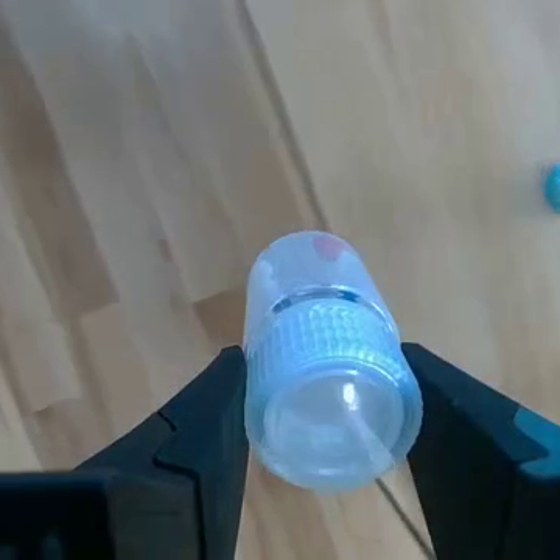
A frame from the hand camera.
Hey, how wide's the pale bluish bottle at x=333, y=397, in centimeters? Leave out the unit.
2.8
